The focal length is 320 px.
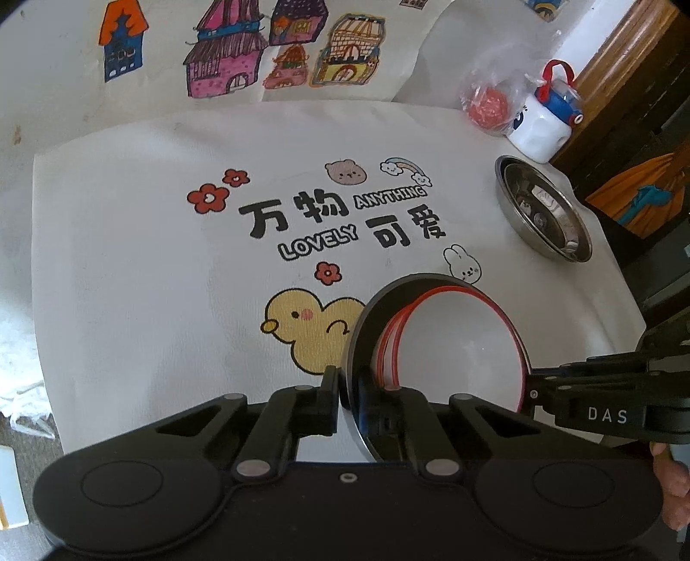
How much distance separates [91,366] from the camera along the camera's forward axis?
5.50 inches

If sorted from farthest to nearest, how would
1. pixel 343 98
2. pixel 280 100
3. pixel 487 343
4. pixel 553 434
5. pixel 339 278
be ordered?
pixel 343 98, pixel 280 100, pixel 339 278, pixel 487 343, pixel 553 434

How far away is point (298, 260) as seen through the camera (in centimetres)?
22.0

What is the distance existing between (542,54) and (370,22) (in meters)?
0.37

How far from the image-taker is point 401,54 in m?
0.31

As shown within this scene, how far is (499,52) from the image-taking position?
0.35 metres

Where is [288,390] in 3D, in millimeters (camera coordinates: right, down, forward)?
(-20, 31, 105)

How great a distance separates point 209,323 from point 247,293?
3.1 cm

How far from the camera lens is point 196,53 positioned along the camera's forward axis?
204 mm

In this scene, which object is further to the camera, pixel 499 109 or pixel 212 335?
pixel 499 109

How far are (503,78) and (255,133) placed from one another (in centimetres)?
40.9

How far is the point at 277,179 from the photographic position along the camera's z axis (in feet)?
0.81

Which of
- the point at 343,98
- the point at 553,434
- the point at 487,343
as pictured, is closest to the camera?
the point at 553,434

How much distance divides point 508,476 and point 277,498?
4.5cm

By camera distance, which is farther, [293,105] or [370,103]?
[370,103]

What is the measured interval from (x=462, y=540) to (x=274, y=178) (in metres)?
0.26

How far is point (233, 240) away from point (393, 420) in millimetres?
164

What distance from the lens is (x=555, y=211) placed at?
37.2 cm

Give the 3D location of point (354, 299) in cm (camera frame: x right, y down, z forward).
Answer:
(0.4, 0.1, 22.1)

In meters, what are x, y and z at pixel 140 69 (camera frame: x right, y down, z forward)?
(-0.183, -0.200, 0.185)

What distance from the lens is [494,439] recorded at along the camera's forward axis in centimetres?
6.6

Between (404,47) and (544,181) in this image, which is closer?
(404,47)

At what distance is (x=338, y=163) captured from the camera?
0.28 metres
